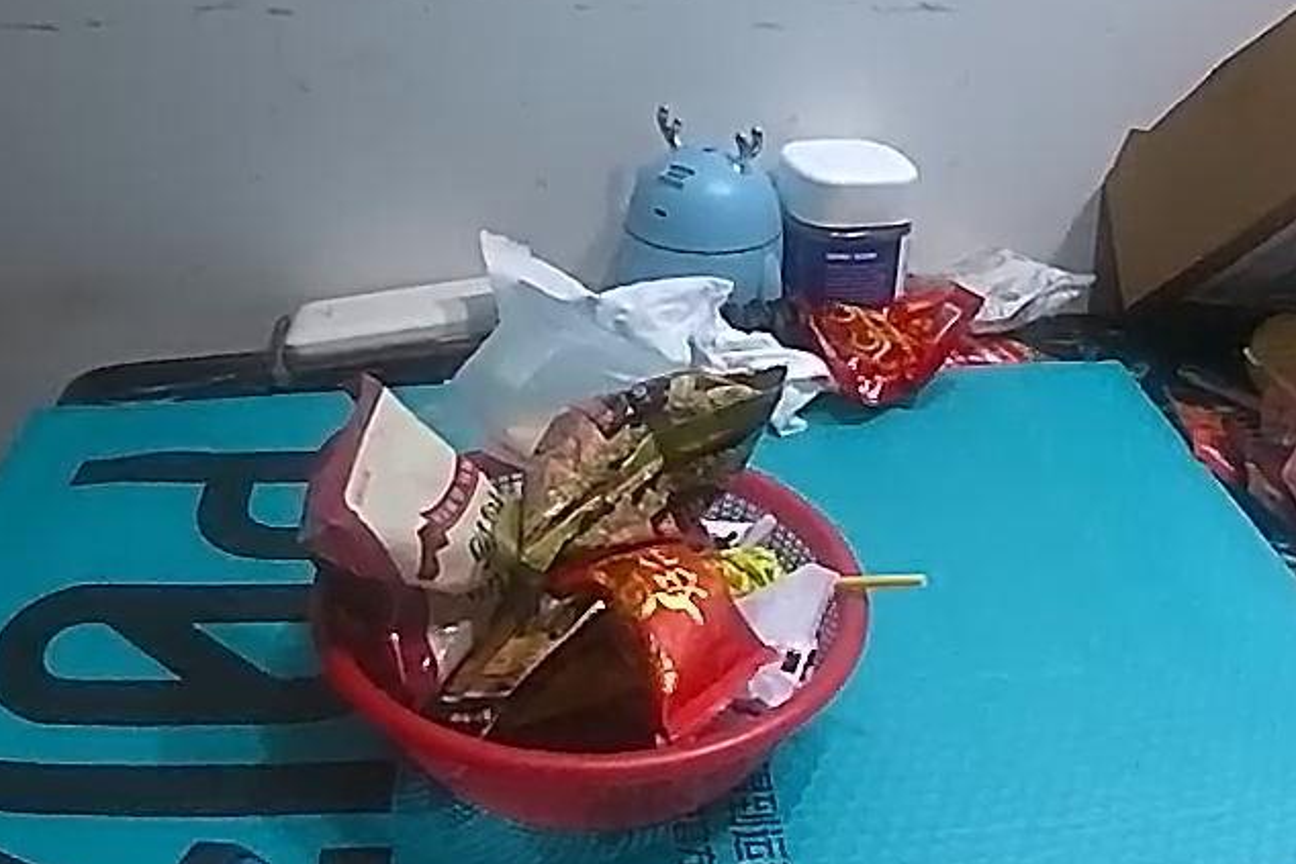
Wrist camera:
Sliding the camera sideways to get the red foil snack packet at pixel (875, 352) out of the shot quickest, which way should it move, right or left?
Left

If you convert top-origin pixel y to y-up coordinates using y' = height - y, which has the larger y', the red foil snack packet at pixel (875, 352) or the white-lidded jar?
The white-lidded jar

